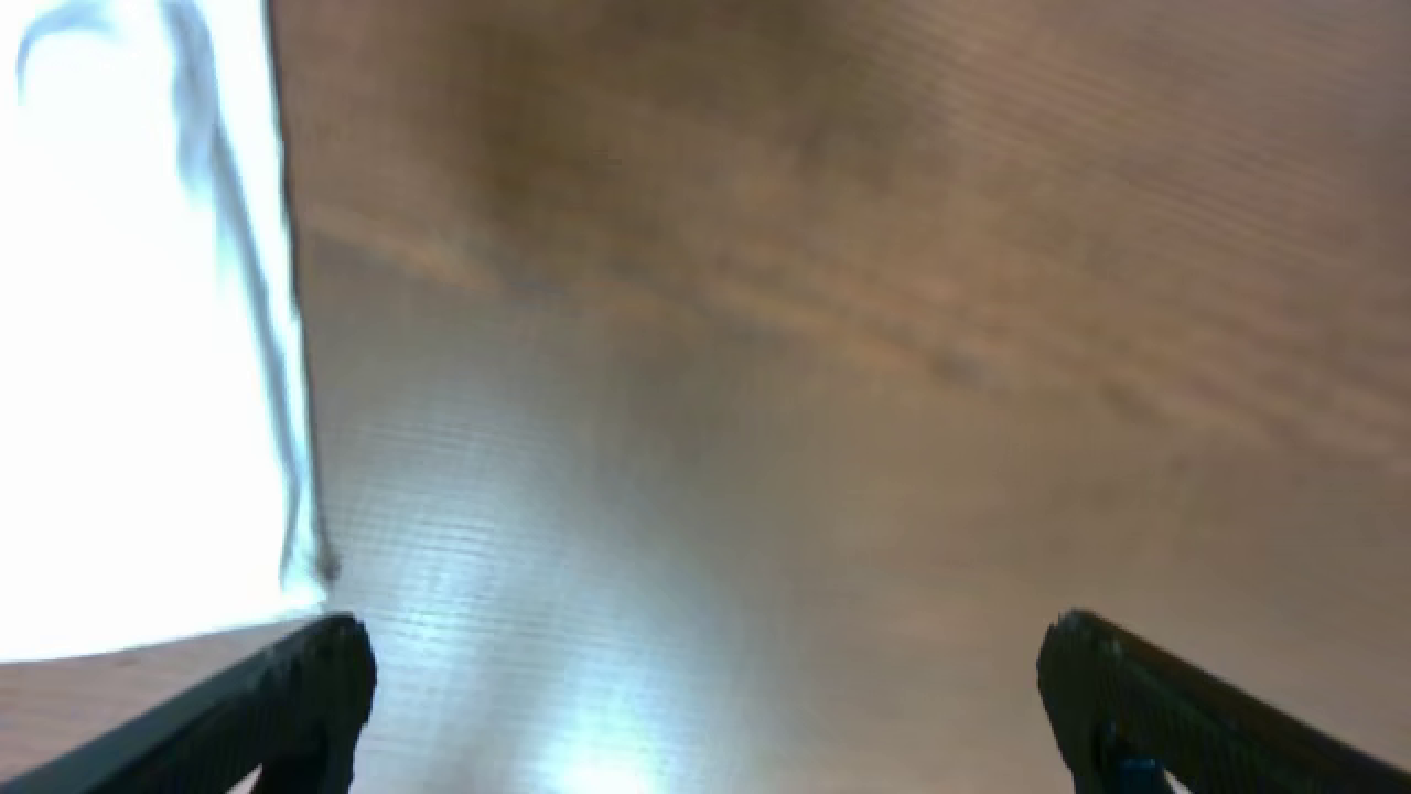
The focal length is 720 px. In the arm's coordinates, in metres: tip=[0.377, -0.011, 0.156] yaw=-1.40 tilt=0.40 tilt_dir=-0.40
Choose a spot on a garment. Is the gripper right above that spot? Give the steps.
Garment: pixel (159, 510)
Going straight down, the gripper lands at: (603, 438)
Offset right in the picture ≈ -0.134 m
Offset up in the picture ≈ -0.016 m
Picture right, in the arm's axes = (cos(yaw), sin(yaw)) = (cos(-1.40), sin(-1.40)) = (0.170, -0.985)
Picture up, in the arm's axes = (-sin(yaw), cos(yaw)) = (0.985, 0.170)
Move = offset right * picture right + offset up * picture up = -0.134 * (0.170, -0.985) + (-0.016) * (0.985, 0.170) = (-0.039, 0.129) m
Goal = tip + move = (0.377, -0.011) + (-0.039, 0.129) = (0.338, 0.118) m
Length of the move = sqrt((-0.039)^2 + 0.129^2) = 0.135 m
Lined up (within 0.02 m)? 0.135 >= 0.02, so no
